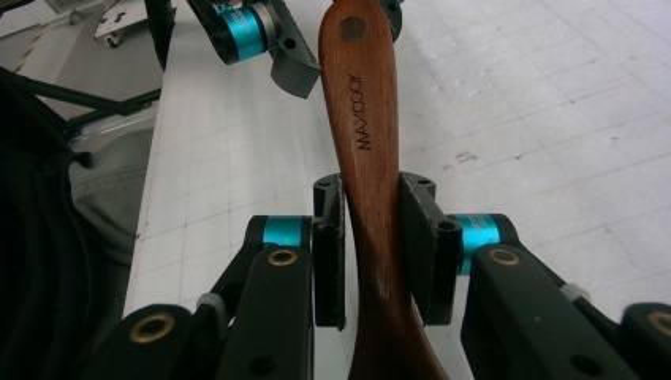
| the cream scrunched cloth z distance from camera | no cream scrunched cloth in this image |
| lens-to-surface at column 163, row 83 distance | 25.3cm |
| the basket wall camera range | not in the image |
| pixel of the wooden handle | column 367, row 159 |
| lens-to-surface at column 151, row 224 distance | 17.5cm |
